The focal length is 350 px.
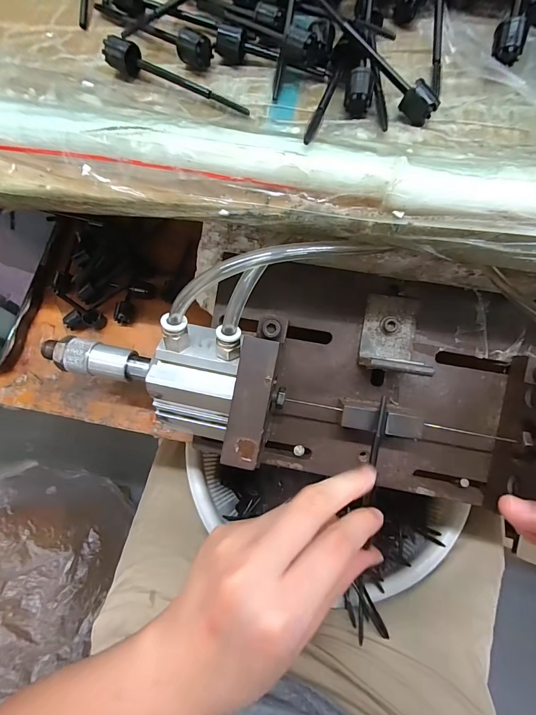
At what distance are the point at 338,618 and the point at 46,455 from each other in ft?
3.041

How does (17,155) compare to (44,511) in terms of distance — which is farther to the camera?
(44,511)

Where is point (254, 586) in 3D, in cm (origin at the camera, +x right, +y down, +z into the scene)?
(-0.6, 9.4, 14.4)

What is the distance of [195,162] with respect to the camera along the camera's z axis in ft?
0.559

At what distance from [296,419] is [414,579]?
299mm

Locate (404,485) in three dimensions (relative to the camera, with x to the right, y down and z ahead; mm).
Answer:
(97, 91, 249)

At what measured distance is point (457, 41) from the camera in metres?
0.198

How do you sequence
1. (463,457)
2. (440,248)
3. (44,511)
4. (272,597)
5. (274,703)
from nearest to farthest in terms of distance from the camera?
1. (272,597)
2. (440,248)
3. (463,457)
4. (274,703)
5. (44,511)

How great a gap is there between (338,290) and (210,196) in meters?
0.113

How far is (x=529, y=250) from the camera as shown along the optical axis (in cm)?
16.9

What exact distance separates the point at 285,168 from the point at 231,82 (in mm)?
83

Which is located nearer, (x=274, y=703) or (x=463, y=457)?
(x=463, y=457)

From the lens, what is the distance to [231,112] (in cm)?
19.5

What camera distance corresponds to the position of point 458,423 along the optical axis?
0.800 feet

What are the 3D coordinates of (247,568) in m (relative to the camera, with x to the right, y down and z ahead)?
(-0.009, 0.089, 0.148)

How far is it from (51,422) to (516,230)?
1139 millimetres

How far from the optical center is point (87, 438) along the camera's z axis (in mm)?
974

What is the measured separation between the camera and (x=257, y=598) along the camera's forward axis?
142mm

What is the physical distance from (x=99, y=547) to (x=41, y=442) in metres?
0.551

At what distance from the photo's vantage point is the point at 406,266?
261 millimetres

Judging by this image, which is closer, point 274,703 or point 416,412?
point 416,412

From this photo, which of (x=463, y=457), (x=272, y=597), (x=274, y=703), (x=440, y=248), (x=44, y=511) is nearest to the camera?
(x=272, y=597)

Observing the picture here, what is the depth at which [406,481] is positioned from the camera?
24.9cm
